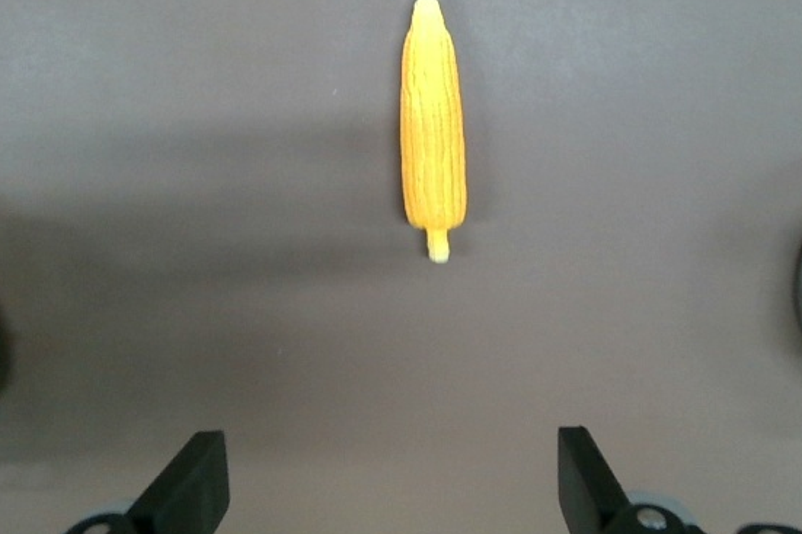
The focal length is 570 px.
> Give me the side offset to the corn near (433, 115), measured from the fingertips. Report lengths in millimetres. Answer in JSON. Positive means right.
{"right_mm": 14}
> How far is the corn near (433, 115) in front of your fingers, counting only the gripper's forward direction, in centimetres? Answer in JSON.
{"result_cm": 26.7}
